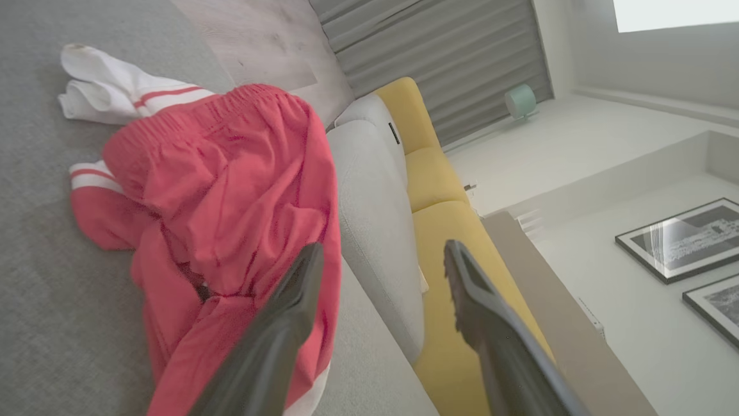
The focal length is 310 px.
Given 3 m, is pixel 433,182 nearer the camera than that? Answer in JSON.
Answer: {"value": true}
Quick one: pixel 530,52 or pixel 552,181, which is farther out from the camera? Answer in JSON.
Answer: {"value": "pixel 530,52"}
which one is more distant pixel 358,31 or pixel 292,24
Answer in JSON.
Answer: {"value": "pixel 358,31"}
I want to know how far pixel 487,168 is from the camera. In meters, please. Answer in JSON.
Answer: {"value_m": 2.66}
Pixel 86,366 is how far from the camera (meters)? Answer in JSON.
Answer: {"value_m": 0.14}
